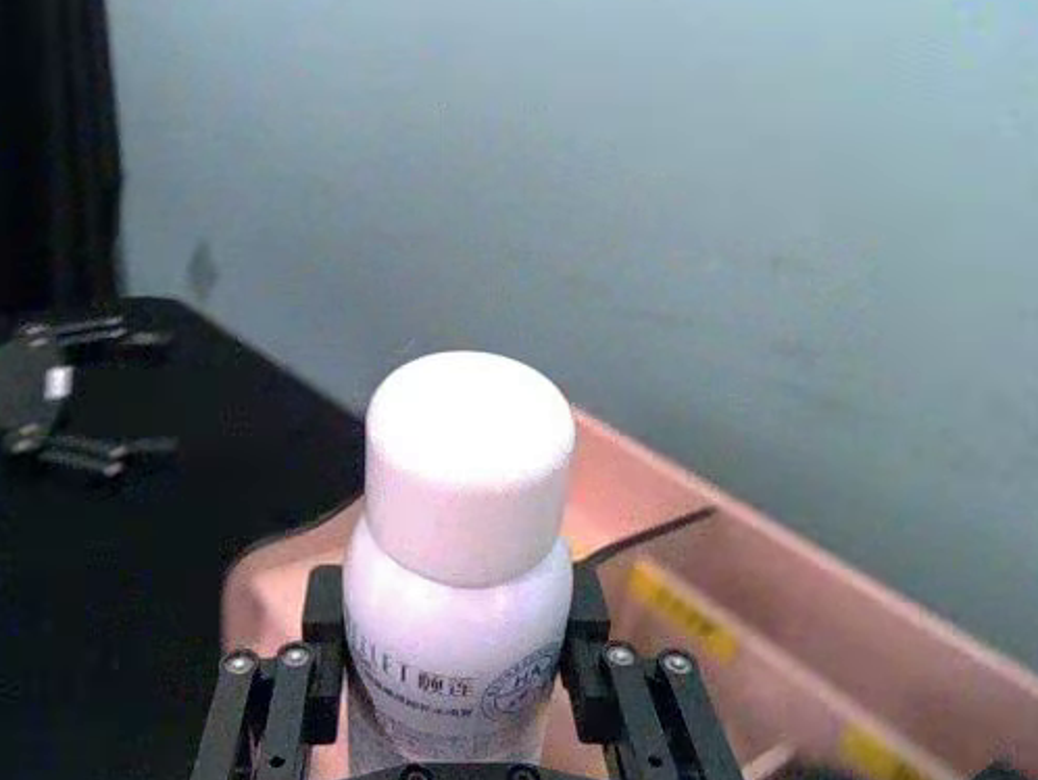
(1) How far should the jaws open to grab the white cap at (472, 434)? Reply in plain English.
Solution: The real width of the white cap at (472, 434) is roughly 1.2 in.
